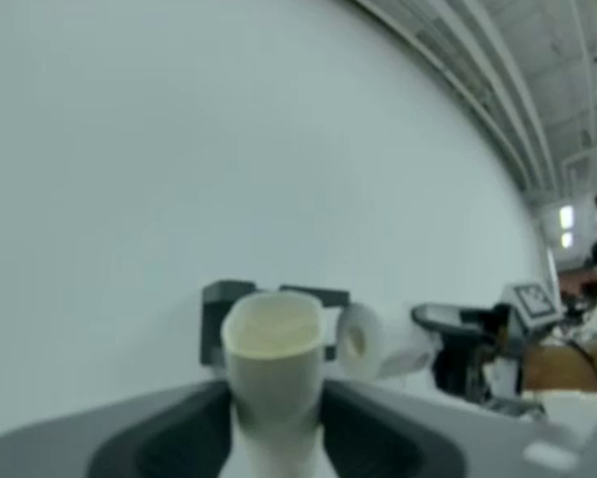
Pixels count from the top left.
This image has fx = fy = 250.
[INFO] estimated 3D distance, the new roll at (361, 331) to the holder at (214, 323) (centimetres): 18
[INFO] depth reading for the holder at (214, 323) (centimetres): 28
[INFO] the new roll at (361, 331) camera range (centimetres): 28
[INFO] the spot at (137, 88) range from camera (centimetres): 31
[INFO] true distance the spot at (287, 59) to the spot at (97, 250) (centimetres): 59
